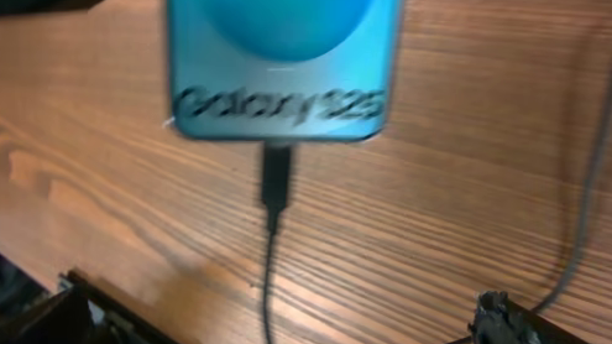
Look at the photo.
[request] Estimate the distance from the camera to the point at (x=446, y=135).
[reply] 11.0 inches
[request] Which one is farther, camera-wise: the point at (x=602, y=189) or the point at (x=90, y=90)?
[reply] the point at (x=90, y=90)
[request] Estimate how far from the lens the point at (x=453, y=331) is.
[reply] 11.4 inches
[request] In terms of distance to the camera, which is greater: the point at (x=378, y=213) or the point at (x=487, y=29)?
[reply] the point at (x=378, y=213)
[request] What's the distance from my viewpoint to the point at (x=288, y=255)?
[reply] 14.0 inches
